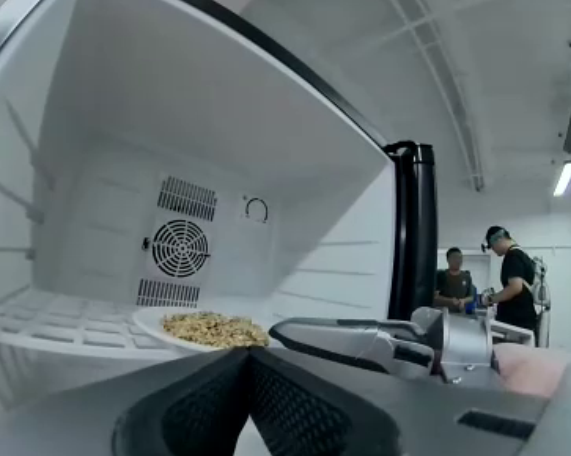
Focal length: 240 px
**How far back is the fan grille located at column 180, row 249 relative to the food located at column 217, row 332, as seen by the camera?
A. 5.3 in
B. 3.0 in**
A

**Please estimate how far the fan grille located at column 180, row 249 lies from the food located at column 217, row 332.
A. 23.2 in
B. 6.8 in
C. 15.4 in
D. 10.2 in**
B

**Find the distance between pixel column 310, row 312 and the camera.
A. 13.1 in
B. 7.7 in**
A

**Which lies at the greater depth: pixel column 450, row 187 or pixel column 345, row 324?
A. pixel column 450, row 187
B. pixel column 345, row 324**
A

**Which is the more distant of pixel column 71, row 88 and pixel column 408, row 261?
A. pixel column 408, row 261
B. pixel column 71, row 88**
A

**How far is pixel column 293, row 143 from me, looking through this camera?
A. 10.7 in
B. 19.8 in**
A

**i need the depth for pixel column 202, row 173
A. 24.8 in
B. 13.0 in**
B

